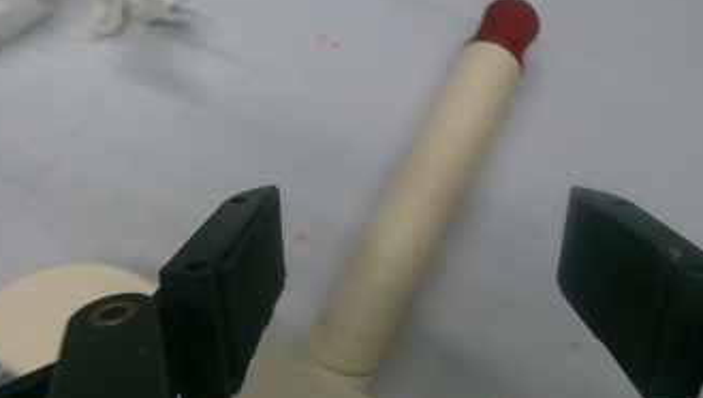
estimated depth of the handle at x=436, y=206 (inches): 6
the spot at x=383, y=5 camera range (inches): 8
camera depth of the spot at x=419, y=375 (inches): 5
